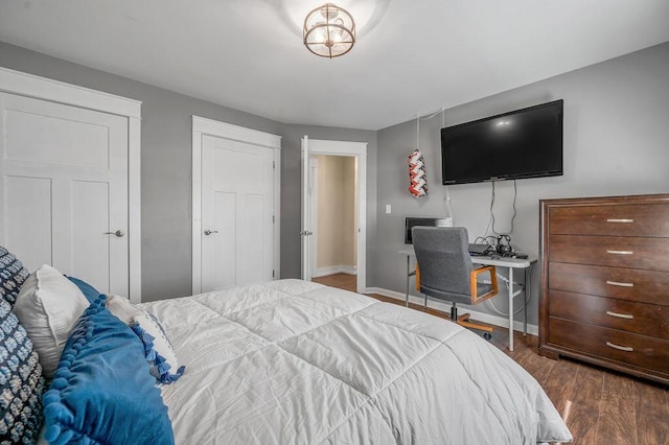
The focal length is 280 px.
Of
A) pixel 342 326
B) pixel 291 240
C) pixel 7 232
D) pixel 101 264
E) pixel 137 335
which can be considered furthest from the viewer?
pixel 291 240

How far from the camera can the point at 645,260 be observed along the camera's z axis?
1878 millimetres

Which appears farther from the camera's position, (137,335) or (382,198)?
(382,198)

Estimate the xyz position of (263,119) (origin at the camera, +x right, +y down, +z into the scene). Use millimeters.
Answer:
(-884, -1290, 3547)

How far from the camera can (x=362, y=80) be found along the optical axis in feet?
8.53

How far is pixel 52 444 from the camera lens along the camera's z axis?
449 millimetres

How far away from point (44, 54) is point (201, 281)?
2268 mm

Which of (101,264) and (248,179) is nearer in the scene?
(101,264)

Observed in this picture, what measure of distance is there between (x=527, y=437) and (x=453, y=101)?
3008 millimetres

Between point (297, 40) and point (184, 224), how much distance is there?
206cm

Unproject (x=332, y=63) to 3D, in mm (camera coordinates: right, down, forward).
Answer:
(-13, -1299, 2307)

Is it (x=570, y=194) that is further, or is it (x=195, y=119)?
(x=195, y=119)

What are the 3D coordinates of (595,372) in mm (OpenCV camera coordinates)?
(1916, 1102, 2080)

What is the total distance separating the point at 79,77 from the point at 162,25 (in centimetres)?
109

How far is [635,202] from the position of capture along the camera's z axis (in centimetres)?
188

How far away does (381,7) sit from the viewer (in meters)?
1.68

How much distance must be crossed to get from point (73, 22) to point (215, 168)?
5.01 ft

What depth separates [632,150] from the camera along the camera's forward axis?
221cm

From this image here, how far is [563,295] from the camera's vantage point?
220cm

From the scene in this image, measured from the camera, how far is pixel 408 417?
81 centimetres

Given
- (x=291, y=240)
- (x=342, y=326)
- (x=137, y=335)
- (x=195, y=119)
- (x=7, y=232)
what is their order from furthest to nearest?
(x=291, y=240) > (x=195, y=119) > (x=7, y=232) > (x=342, y=326) > (x=137, y=335)

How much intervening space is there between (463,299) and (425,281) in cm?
35

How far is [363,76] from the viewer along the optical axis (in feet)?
8.27
